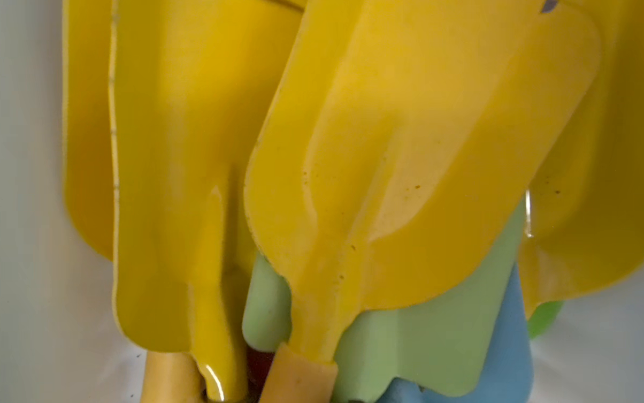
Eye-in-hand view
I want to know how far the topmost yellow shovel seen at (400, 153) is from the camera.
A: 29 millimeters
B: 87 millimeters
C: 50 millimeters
B
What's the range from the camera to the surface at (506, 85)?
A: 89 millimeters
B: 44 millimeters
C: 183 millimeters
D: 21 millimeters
A
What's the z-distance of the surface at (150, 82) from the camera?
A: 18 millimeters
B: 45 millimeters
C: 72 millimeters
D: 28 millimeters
C
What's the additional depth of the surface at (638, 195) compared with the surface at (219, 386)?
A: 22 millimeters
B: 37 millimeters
A
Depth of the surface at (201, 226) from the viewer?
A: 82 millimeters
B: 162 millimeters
A
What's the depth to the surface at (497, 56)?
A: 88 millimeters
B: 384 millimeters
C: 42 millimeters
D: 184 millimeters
A
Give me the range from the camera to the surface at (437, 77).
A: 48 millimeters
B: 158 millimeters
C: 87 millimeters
C
